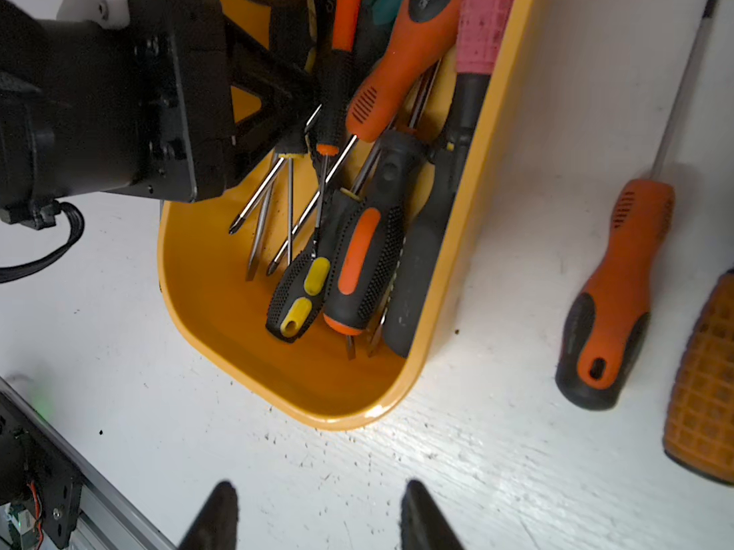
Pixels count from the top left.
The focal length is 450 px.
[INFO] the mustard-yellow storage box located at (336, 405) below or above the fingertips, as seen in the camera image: above
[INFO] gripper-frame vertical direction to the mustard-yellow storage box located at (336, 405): down
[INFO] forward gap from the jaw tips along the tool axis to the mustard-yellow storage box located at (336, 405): 79 mm
